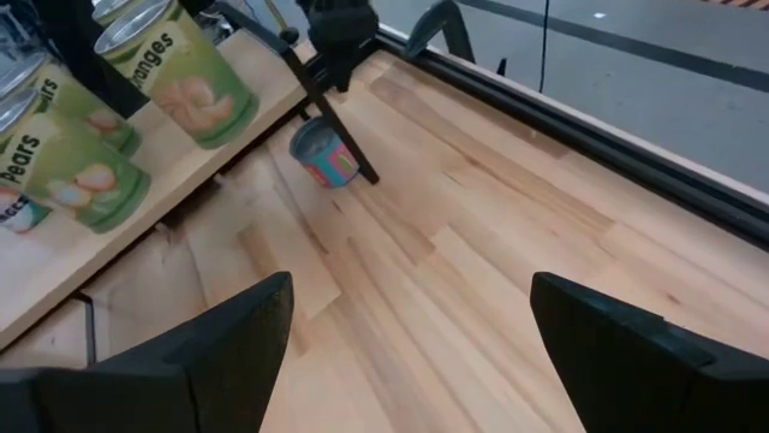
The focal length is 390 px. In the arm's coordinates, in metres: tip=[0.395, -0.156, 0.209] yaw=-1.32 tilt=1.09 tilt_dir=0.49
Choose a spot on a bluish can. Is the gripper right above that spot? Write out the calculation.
Bluish can: pixel (319, 150)
Spot straight below the gripper: (524, 429)
Gap right in the image ≈ -0.148 m
Gap up in the image ≈ 0.271 m
Image right, in the arm's axes = (cos(yaw), sin(yaw)) = (cos(-1.32), sin(-1.32)) = (0.248, -0.969)
Image up, in the arm's axes = (-sin(yaw), cos(yaw)) = (0.969, 0.248)
Move = gap right × image right + gap up × image up = -0.148 × (0.248, -0.969) + 0.271 × (0.969, 0.248) = (0.226, 0.211) m
Target = tip + move = (0.395, -0.156) + (0.226, 0.211) = (0.621, 0.055) m
Length of the move = √(0.226² + 0.211²) = 0.309 m
Lined up (within 0.02 m)? 0.309 ≥ 0.02, so no
